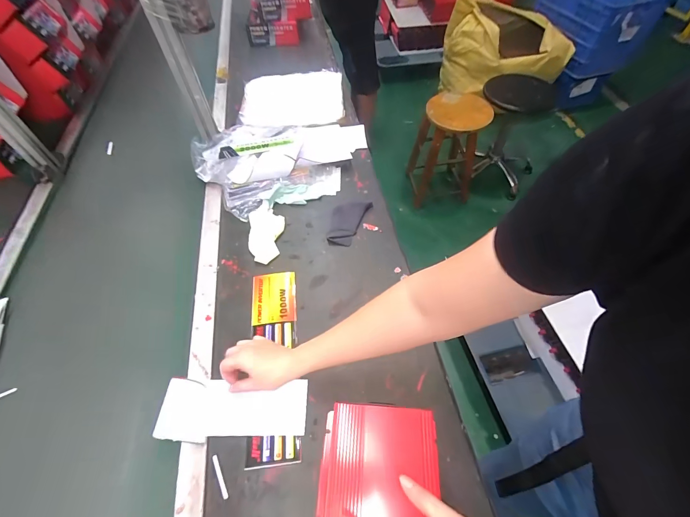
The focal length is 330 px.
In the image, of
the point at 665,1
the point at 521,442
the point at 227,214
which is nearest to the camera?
the point at 521,442

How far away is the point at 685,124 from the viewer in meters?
0.162

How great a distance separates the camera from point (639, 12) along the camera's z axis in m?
1.567

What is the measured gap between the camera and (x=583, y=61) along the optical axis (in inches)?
68.32

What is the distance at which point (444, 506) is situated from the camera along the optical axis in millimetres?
319

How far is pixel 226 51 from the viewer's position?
1.067m

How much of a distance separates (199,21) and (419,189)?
1.332 metres

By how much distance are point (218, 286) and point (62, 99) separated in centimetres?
74.0

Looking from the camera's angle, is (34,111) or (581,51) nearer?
(34,111)

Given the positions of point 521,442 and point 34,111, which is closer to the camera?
point 521,442

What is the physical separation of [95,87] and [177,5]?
2.129ft

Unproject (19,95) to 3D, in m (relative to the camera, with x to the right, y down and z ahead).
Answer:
(-0.805, -0.403, 0.821)

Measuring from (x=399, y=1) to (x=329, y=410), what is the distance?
273.3 cm

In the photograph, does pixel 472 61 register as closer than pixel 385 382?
No

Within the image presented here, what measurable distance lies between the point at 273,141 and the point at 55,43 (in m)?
0.626

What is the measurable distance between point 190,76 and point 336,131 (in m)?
0.384

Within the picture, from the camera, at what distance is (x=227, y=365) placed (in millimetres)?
500

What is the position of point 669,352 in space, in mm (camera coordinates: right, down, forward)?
(170, 49, 173)

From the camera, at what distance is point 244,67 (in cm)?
118.3

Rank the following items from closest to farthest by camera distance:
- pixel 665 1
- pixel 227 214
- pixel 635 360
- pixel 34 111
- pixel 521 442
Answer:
pixel 635 360 < pixel 521 442 < pixel 227 214 < pixel 34 111 < pixel 665 1

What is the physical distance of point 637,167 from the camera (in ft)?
0.576

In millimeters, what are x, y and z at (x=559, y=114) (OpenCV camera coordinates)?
(1283, -864, 1986)

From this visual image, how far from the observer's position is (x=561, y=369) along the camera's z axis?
1.095 m
